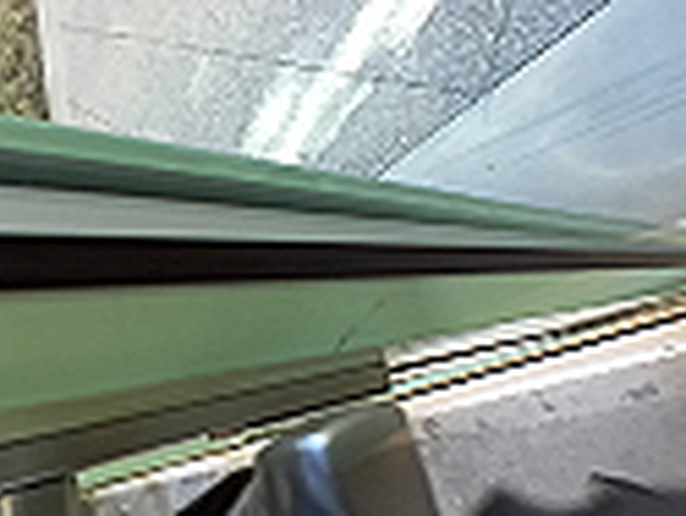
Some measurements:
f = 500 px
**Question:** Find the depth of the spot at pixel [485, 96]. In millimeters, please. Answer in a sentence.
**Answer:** From where the picture was taken, the spot at pixel [485, 96] is about 1146 mm away.

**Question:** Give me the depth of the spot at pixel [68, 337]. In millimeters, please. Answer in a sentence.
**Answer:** The spot at pixel [68, 337] sits 144 mm from the camera.

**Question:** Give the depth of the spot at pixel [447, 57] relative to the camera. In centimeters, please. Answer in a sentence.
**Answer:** The camera is separated from the spot at pixel [447, 57] by 112.9 cm.

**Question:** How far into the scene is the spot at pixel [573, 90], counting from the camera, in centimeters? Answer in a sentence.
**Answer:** Relative to the camera, the spot at pixel [573, 90] sits at a depth of 102.6 cm.

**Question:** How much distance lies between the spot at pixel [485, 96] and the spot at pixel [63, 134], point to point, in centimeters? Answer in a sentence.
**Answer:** The segment joining the spot at pixel [485, 96] and the spot at pixel [63, 134] has a length of 113.9 cm.

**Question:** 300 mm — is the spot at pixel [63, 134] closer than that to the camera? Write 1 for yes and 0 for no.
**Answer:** 1

